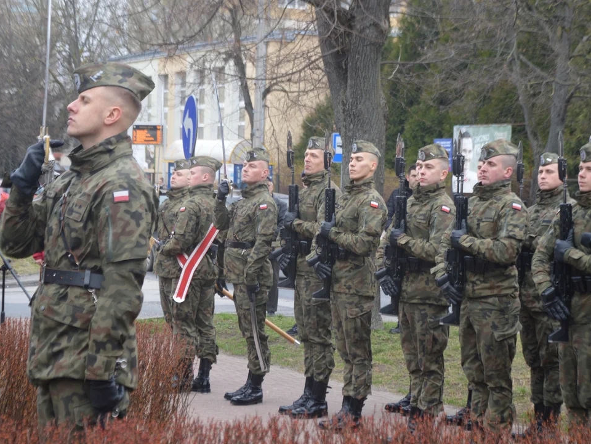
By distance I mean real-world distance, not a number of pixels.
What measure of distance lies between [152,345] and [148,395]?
24.3 inches

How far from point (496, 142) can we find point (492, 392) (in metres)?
1.97

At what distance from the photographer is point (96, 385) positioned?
3506 millimetres

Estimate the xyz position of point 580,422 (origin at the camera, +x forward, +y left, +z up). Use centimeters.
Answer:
(554, -195, -137)

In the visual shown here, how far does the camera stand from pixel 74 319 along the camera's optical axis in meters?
3.64

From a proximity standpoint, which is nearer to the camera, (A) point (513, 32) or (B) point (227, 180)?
(B) point (227, 180)

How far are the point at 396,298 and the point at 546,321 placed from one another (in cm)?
134

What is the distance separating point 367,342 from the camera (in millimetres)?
6910

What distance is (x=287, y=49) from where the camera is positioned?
16.4m

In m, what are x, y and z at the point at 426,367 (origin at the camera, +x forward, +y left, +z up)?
(6.65, -1.08, -1.20)

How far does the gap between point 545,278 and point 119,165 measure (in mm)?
3476

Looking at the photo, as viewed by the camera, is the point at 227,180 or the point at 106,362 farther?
the point at 227,180

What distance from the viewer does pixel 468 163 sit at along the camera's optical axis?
1972 centimetres

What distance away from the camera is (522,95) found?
72.8ft

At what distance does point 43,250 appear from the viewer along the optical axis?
4.02 m

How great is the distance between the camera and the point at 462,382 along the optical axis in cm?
879

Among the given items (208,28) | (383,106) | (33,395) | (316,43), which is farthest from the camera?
(208,28)

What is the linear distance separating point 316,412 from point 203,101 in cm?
3880

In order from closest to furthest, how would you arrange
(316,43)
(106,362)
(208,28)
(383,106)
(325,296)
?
(106,362) → (325,296) → (383,106) → (316,43) → (208,28)

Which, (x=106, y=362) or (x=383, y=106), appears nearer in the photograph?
(x=106, y=362)

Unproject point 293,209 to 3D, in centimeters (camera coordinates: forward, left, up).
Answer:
(791, 2, 12)

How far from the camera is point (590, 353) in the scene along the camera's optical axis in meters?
5.63

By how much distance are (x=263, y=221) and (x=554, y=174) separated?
2761 millimetres
